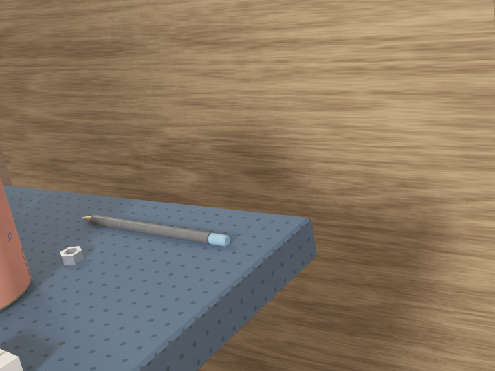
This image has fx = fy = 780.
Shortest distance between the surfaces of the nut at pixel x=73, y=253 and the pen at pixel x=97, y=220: 3.6 centimetres
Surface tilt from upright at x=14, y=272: 0 degrees
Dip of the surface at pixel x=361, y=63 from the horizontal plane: 90 degrees
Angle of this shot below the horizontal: 21 degrees
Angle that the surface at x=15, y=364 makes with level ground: 90 degrees
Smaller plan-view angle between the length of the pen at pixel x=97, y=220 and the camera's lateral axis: 36 degrees
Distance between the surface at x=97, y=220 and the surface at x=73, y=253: 5.3 centimetres
